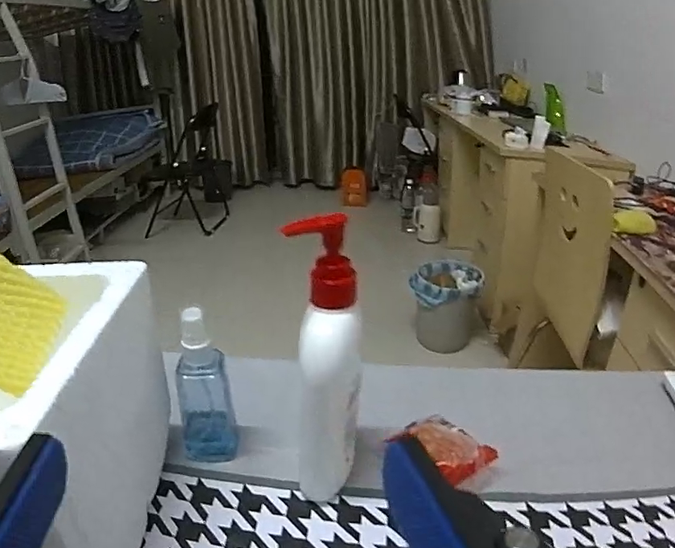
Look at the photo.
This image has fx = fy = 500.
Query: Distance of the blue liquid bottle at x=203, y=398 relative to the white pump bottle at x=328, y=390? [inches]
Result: 4.2 inches.
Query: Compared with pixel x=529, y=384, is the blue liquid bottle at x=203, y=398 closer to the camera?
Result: Yes.
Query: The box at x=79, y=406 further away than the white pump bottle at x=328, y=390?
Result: No.
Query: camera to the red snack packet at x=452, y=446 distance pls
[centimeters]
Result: 34.7 centimeters.
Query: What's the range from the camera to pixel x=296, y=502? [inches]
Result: 12.8 inches.
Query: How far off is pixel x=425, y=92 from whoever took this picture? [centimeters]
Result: 351.3 centimeters.
